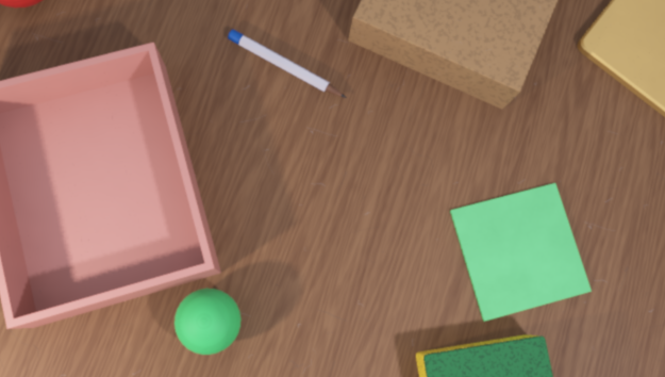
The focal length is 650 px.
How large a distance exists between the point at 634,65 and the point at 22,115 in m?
0.60

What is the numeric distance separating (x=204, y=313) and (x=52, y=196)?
0.633 ft

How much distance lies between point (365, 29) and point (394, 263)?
223mm

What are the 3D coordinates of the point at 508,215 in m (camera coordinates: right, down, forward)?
(0.168, 0.026, 0.625)

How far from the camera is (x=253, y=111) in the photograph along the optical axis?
634 millimetres

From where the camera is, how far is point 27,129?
61.3 cm

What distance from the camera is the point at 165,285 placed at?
0.57 meters

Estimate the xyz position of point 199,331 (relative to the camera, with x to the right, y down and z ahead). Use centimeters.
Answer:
(-11.0, 11.9, 53.6)

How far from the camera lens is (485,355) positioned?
0.56m

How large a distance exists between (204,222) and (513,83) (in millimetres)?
308

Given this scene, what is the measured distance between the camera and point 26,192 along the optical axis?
1.974ft

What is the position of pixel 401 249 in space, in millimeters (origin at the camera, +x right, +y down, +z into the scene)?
(65, 58, 616)

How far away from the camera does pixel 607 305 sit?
0.62 meters

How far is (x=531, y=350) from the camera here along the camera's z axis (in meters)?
0.56

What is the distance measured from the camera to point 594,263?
625mm

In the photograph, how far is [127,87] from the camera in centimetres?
62.7
